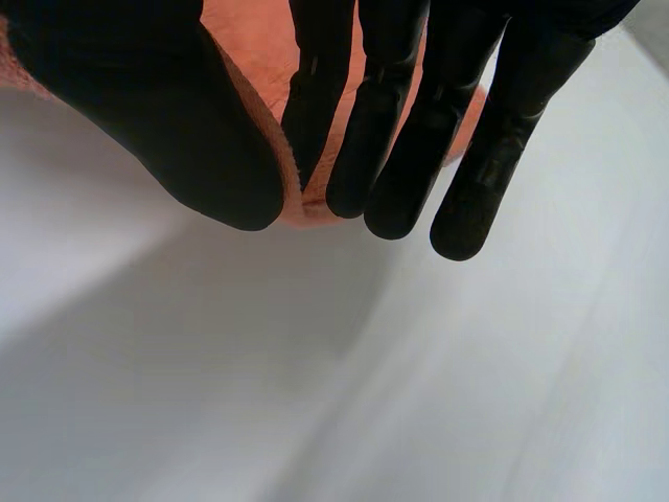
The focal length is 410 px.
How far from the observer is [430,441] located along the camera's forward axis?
0.22 metres

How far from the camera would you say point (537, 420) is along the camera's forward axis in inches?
9.74

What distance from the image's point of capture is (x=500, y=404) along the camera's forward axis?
0.785 ft

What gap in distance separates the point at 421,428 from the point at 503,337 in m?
0.08

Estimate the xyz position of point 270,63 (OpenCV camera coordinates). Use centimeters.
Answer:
(-3.6, -11.1, 24.7)

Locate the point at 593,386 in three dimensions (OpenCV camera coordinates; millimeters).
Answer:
(176, 93, 273)

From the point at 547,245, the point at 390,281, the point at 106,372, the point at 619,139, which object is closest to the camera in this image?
the point at 106,372

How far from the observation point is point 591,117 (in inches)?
15.68

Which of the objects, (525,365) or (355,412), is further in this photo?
(525,365)

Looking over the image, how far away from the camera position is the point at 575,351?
0.28m

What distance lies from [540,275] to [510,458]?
12.2 cm

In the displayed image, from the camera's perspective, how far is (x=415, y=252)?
9.62 inches

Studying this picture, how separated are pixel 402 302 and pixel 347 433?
74 mm

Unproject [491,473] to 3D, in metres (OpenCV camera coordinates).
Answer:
(0.089, 0.124, 0.225)

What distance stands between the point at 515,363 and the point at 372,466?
0.367 feet

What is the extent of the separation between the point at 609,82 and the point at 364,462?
0.49m

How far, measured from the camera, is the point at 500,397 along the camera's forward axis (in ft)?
0.79

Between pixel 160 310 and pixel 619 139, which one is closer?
pixel 160 310

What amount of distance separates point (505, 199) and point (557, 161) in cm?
8.6

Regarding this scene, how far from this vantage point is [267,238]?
0.21 m

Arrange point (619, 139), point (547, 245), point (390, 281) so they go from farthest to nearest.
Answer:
1. point (619, 139)
2. point (547, 245)
3. point (390, 281)

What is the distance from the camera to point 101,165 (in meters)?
0.19

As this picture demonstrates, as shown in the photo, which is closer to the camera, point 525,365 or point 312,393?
point 312,393
